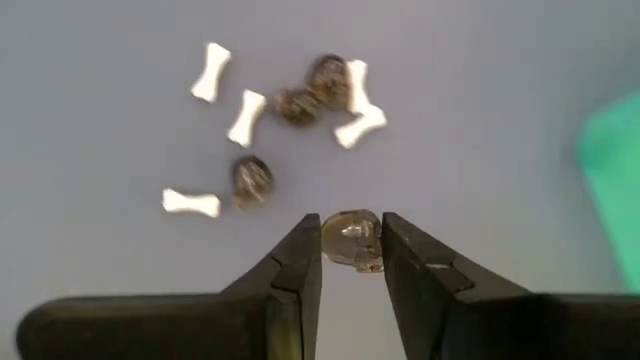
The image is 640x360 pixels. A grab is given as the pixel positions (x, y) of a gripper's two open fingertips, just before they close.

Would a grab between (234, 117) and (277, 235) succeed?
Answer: Yes

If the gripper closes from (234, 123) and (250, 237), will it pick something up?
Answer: Yes

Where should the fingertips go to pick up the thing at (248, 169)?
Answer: [[209, 184], [297, 177]]

